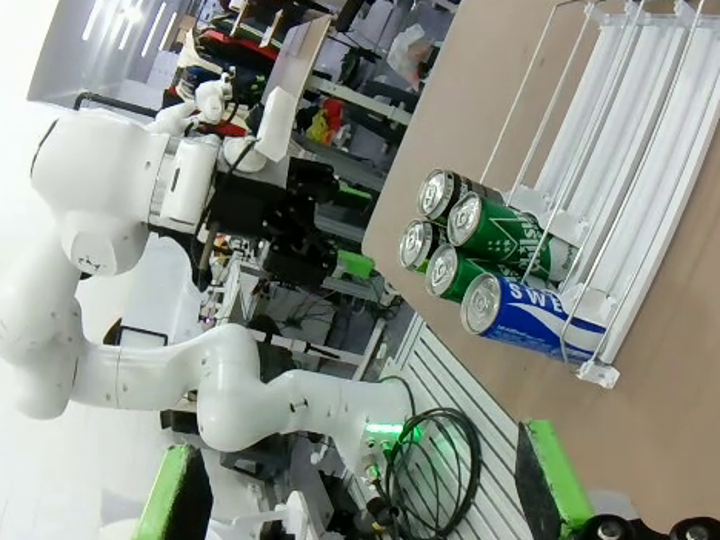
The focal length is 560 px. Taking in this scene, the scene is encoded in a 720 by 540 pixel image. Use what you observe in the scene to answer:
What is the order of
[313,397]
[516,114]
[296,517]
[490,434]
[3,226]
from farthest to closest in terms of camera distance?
[3,226] → [296,517] → [313,397] → [490,434] → [516,114]

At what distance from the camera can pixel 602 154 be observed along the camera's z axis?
54.8 centimetres

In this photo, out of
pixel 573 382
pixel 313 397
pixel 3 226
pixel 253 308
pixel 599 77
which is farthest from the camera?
pixel 3 226

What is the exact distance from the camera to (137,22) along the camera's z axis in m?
4.617

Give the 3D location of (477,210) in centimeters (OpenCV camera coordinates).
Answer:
(10.5, -5.4, 49.3)

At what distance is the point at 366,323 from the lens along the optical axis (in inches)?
125.87

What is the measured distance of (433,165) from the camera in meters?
0.924

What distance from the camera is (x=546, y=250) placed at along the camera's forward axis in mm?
529

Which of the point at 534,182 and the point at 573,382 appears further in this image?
the point at 534,182

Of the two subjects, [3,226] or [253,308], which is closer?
[253,308]

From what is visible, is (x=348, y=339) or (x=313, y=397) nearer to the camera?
(x=313, y=397)

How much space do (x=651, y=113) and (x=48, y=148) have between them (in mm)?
576

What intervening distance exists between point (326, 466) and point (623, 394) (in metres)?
0.927

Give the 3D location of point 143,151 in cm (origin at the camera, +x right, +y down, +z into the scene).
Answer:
(-19.2, -10.7, 46.7)

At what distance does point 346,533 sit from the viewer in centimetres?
109.3

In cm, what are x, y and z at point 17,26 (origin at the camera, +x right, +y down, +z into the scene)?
(-272.6, -195.6, 356.5)

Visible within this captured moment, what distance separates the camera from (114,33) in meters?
4.515

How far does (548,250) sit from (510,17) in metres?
0.488

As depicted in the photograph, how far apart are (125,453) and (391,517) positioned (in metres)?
2.647

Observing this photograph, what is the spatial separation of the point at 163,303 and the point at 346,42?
106.90 inches

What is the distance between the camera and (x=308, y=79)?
2.443m

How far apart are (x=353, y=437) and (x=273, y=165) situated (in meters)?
0.638

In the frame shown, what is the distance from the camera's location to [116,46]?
4.594m
